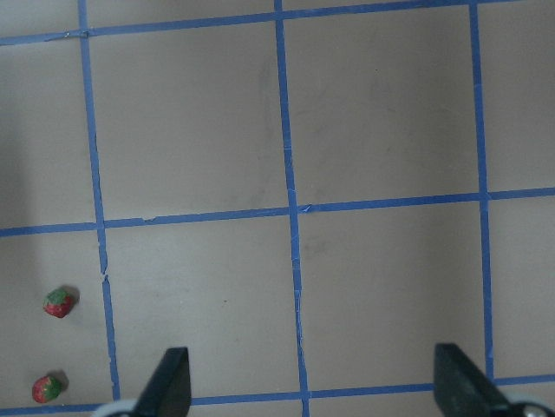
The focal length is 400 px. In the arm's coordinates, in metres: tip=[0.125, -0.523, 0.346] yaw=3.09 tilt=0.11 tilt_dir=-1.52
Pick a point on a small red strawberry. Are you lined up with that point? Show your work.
Small red strawberry: at (58, 301)
Spot straight below the gripper: (295, 257)
Gap right in the image ≈ -0.294 m
Gap up in the image ≈ -0.047 m
Image right, in the arm's axes = (cos(yaw), sin(yaw)) = (cos(3.09), sin(3.09)) = (-0.999, 0.052)
Image up, in the arm's axes = (-sin(yaw), cos(yaw)) = (-0.052, -0.999)
Move = gap right * image right + gap up * image up = -0.294 * (-0.999, 0.052) + (-0.047) * (-0.052, -0.999) = (0.296, 0.032) m
New position = tip + move = (0.125, -0.523) + (0.296, 0.032) = (0.421, -0.491) m
Distance to move = sqrt(0.296^2 + 0.032^2) = 0.298 m
Lined up (within 0.02 m)? 0.298 >= 0.02, so no
